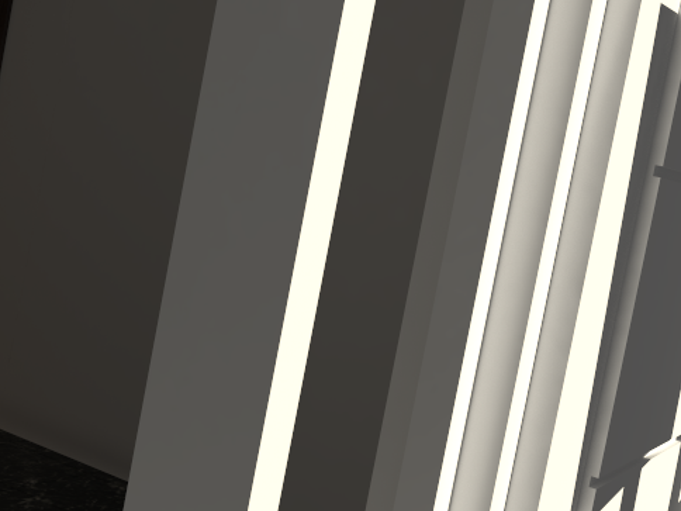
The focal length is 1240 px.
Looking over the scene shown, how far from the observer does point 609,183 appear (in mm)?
1958

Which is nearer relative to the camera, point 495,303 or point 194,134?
point 194,134

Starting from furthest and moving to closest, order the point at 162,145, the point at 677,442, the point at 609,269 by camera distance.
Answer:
the point at 162,145 > the point at 677,442 > the point at 609,269

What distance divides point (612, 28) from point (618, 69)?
0.06 m

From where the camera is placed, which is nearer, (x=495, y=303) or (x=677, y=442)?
(x=495, y=303)

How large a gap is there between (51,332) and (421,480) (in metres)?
3.99

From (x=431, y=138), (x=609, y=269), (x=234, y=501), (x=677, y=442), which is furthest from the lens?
(x=431, y=138)

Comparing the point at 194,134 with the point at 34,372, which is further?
the point at 34,372

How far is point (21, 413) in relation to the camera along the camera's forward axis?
5.72 meters

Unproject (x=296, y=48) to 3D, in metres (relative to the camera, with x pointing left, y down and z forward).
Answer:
(0.04, -0.21, 1.26)

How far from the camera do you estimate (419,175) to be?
361cm

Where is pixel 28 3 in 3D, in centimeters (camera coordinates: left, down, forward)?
(148, -120, 576)

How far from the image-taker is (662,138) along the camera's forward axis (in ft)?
6.96

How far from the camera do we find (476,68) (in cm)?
202

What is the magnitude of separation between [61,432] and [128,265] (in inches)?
33.5

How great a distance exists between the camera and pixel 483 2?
79.5 inches

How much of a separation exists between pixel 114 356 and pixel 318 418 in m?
1.94

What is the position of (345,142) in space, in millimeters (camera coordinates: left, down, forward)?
(-5, -117, 1294)

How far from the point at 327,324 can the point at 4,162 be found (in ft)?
8.74

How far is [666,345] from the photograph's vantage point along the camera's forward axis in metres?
2.43

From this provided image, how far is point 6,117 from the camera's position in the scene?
5.81 meters

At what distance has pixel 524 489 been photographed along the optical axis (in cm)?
198

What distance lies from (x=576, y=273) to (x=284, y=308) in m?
0.81
